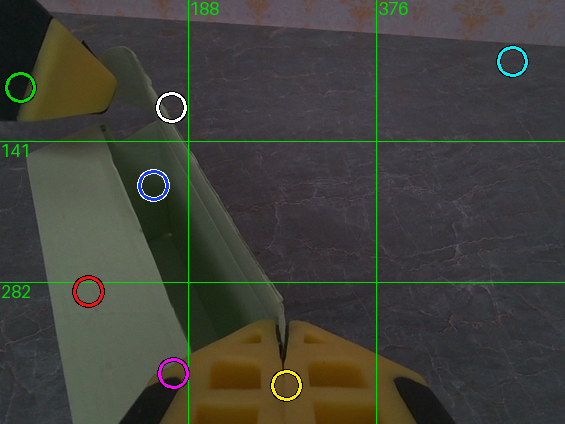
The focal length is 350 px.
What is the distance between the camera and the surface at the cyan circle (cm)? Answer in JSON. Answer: {"value_cm": 42.1}
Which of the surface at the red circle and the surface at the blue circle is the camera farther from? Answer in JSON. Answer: {"value": "surface at the blue circle"}
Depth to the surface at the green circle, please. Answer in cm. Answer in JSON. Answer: {"value_cm": 11.1}
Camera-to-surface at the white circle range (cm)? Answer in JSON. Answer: {"value_cm": 36.5}
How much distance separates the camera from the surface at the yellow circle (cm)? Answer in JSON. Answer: {"value_cm": 6.1}
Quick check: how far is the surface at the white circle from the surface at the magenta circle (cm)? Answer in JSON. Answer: {"value_cm": 34.5}
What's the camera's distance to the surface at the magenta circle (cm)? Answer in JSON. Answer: {"value_cm": 6.5}
